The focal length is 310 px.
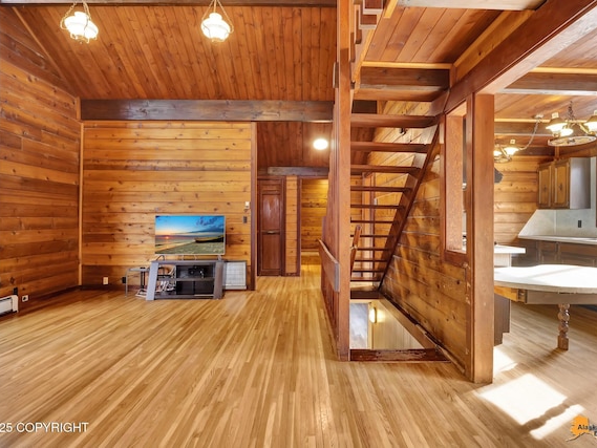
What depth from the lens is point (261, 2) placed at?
12.8 ft

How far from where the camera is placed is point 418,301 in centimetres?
343

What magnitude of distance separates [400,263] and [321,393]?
2.43m

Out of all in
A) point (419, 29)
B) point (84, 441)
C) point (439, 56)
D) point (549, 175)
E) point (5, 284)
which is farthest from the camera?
point (549, 175)

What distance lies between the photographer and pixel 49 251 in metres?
4.79

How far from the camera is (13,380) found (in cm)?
234

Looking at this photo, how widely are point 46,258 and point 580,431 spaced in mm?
6198

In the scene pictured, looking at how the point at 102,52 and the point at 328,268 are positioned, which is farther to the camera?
the point at 102,52

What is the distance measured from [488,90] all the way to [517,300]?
1546 mm

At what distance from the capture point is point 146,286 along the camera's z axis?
17.5 feet

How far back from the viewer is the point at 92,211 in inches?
214

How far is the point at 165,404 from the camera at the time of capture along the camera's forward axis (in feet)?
6.52

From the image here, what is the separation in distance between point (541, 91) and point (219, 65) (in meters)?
4.20

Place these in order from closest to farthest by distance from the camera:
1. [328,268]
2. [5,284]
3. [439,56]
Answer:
[439,56], [328,268], [5,284]

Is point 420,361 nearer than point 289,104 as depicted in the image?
Yes

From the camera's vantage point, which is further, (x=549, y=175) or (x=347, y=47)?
(x=549, y=175)

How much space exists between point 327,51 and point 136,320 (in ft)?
14.7

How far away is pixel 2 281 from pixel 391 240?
5.09m

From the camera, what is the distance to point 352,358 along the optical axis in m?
2.62

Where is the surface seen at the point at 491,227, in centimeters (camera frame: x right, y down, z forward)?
(140, 2, 216)

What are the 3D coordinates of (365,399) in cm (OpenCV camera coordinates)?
(45, 115, 200)

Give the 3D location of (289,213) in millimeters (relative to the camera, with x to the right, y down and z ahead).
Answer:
(-205, -245, 7122)

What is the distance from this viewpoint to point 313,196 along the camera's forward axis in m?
9.84
